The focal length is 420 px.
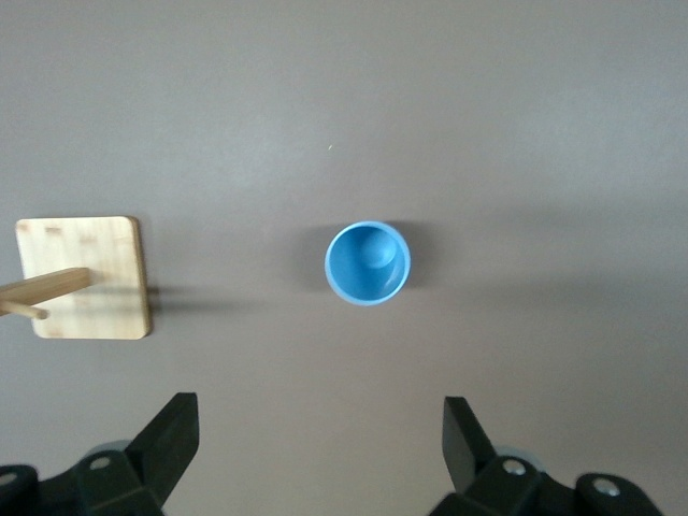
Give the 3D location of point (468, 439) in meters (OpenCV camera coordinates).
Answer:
(0.035, 0.051, 0.120)

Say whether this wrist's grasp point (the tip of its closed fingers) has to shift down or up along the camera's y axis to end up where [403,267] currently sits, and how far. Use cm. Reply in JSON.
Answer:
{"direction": "up", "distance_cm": 5.8}

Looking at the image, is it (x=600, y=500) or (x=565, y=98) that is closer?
(x=600, y=500)

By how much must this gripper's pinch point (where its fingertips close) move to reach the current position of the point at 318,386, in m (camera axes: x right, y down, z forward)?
(-0.027, 0.097, 0.372)

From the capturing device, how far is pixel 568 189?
457 mm

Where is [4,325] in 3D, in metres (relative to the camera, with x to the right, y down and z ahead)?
(-0.474, 0.087, 0.571)

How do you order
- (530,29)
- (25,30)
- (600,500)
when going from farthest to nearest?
(25,30) → (530,29) → (600,500)

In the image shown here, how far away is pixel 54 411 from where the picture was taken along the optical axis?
0.590 metres

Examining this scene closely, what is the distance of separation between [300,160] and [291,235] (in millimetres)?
89

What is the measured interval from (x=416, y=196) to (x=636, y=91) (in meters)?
0.250

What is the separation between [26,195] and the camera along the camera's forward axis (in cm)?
53.1

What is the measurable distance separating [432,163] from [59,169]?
460mm

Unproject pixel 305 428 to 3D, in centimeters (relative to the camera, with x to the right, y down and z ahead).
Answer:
(-5.5, 21.9, 55.0)

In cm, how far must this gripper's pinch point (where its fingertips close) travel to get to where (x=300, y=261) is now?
35.2

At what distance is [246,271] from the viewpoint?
0.518 metres

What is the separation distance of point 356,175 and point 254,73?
163mm

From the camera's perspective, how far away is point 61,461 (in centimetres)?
60.5

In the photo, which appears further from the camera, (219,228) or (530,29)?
(219,228)

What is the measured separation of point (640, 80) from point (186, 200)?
0.520 metres

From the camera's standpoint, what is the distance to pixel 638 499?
9.3 centimetres

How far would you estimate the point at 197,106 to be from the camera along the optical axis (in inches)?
19.11

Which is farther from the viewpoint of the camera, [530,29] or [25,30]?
[25,30]

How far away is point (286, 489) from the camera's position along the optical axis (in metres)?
0.571

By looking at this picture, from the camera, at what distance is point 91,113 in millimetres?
501

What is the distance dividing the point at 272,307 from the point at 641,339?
438 millimetres

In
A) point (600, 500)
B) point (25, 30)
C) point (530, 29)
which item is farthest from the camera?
point (25, 30)

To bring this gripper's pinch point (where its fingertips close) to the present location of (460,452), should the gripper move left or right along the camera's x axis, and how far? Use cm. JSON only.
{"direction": "right", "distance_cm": 4.5}
